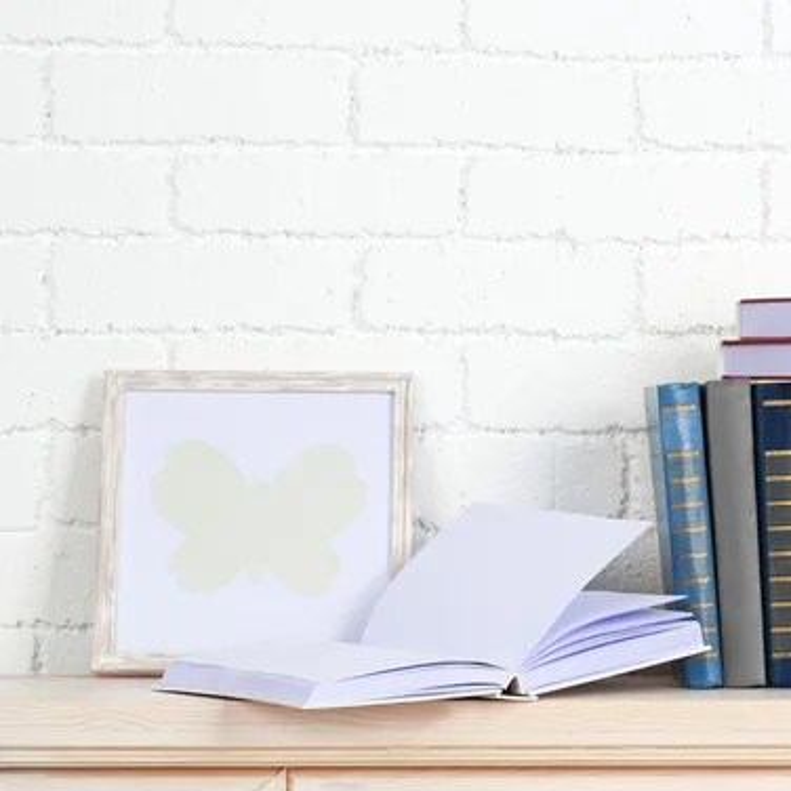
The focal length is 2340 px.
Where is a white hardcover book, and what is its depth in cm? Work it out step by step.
Location: (470, 623)
Edge pixels: (158, 686), (676, 598)
Apparent size = sqrt((676 - 158)**2 + (686 - 598)**2) = 525 px
Real size ~ 35.1 cm
Distance from the camera = focal length * real size / apparent size = 2340 * 35.1 / 525 = 156.4 cm
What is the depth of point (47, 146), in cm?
174.8
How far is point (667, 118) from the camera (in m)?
1.767
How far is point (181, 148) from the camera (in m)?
1.753
